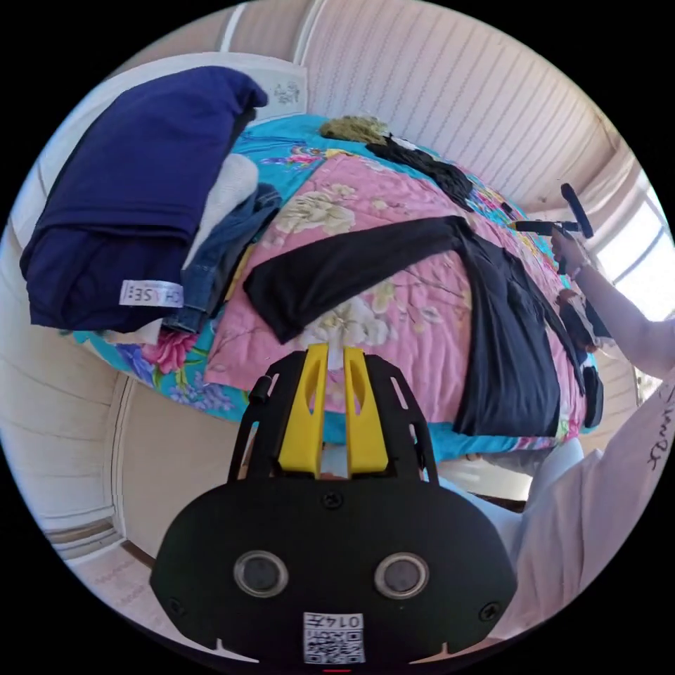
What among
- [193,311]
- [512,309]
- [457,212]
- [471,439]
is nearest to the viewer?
[193,311]

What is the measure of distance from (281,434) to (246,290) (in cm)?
25.3

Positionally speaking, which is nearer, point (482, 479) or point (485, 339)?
point (485, 339)

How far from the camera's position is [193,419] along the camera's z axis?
0.71 meters

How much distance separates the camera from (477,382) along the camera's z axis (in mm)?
298

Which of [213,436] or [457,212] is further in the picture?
[213,436]

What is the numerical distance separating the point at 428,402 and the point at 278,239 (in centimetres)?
37.4

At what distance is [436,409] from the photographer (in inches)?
11.20

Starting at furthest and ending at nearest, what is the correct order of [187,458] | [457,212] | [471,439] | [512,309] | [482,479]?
[482,479], [187,458], [457,212], [512,309], [471,439]

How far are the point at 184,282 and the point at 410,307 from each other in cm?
34.7

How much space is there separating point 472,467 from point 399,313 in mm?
1139

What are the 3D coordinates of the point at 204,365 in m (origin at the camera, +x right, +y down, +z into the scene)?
(-0.196, 0.029, 0.247)

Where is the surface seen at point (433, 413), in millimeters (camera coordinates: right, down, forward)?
(147, 106, 283)

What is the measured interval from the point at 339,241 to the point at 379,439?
333 mm

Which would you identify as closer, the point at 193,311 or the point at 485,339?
the point at 193,311

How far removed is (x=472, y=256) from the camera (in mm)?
406

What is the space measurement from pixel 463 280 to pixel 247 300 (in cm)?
43.0

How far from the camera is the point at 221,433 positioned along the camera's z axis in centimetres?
72.5

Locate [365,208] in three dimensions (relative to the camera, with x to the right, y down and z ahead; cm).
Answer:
(6.1, -33.5, 41.6)

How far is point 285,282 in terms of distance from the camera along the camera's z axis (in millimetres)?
277

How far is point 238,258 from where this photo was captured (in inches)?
11.55

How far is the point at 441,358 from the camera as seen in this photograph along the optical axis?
30.2 centimetres

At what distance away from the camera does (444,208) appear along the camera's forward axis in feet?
1.72
